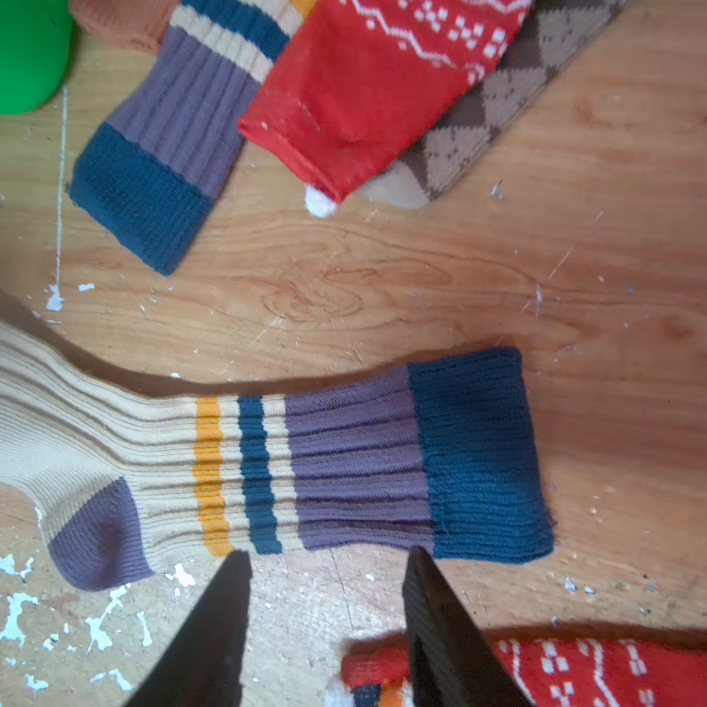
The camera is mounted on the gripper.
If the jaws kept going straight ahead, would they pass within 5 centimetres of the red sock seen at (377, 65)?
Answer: No
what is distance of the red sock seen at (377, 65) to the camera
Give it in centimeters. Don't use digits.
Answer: Sixteen centimetres
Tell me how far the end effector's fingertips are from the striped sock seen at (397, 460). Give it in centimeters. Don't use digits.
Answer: Seven centimetres
